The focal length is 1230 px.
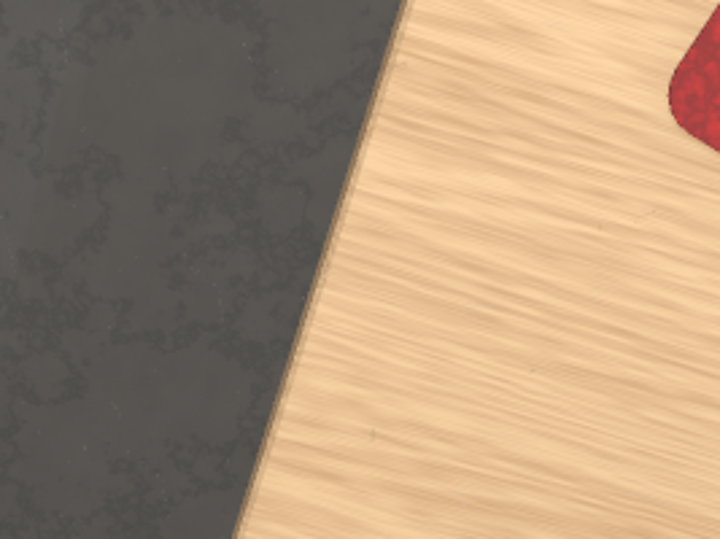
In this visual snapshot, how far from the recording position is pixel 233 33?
3.925 feet

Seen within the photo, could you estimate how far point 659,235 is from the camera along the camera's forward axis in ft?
1.260

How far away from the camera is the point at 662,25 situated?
366 mm

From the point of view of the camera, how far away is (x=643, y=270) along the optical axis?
0.387 m

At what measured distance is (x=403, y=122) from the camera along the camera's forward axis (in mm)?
372

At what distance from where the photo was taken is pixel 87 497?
133.2 centimetres

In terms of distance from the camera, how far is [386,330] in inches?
15.39

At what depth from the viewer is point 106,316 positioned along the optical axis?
1275 mm
